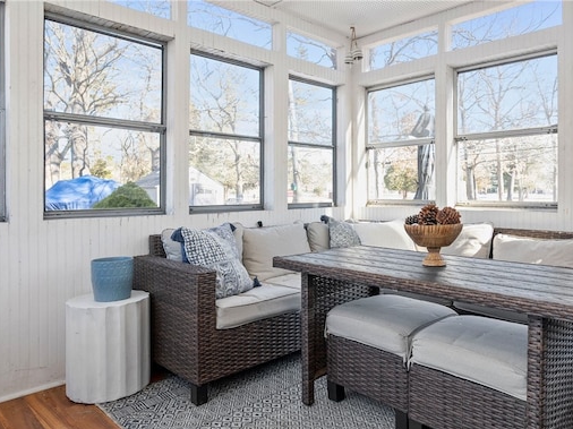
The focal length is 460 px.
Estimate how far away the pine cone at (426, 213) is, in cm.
227.0
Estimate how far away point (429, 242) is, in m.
2.260
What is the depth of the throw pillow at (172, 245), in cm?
307.4
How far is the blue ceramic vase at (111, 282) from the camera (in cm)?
265.4
